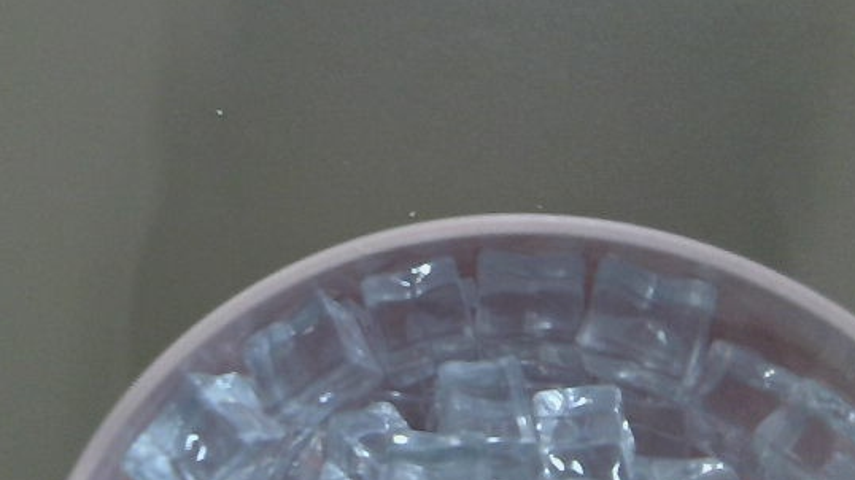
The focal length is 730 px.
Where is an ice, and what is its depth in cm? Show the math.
Position in the image: (642, 336)
Opposite edges: (587, 312), (705, 345)
Apparent span = sqrt((705 - 587)**2 + (345 - 312)**2) = 123 px
True span ~ 2.7 cm
Distance = focal length * true span / apparent span = 730 * 2.7 / 123 = 16.0 cm
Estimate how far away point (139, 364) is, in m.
0.244
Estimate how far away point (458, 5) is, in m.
0.233
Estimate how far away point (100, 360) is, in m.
0.245
